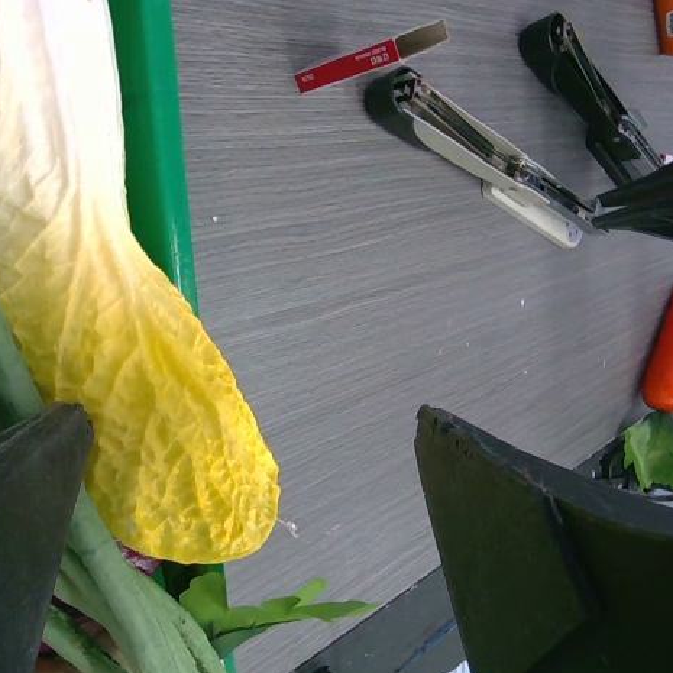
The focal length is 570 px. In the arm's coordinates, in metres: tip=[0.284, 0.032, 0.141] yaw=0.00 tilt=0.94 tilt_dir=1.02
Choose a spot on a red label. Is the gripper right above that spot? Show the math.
Red label: at (378, 55)
Where the gripper would land: (196, 399)
Offset right in the picture ≈ 0.120 m
Offset up in the picture ≈ 0.137 m
Picture right, in the arm's axes = (cos(yaw), sin(yaw)) = (cos(0.00), sin(0.00)) = (1.000, 0.000)
Picture up, in the arm's axes = (-sin(yaw), cos(yaw)) = (0.000, 1.000)
Move = offset right * picture right + offset up * picture up = 0.120 * (1.000, 0.000) + 0.137 * (0.000, 1.000) = (0.120, 0.137) m
Goal = tip + move = (0.284, 0.032) + (0.120, 0.137) = (0.404, 0.169) m
Distance to move = sqrt(0.120^2 + 0.137^2) = 0.182 m
Lined up (within 0.02 m)? 0.182 >= 0.02, so no
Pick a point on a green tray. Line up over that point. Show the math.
Green tray: at (142, 19)
Where the gripper would land: (196, 399)
Offset right in the picture ≈ 0.002 m
Offset up in the picture ≈ 0.121 m
Picture right, in the arm's axes = (cos(yaw), sin(yaw)) = (cos(0.00), sin(0.00)) = (1.000, 0.000)
Picture up, in the arm's axes = (-sin(yaw), cos(yaw)) = (0.000, 1.000)
Move = offset right * picture right + offset up * picture up = 0.002 * (1.000, 0.000) + 0.121 * (0.000, 1.000) = (0.002, 0.121) m
Goal = tip + move = (0.284, 0.032) + (0.002, 0.121) = (0.286, 0.153) m
Distance to move = sqrt(0.002^2 + 0.121^2) = 0.121 m
Lined up before moving (within 0.02 m)? 0.121 >= 0.02, so no
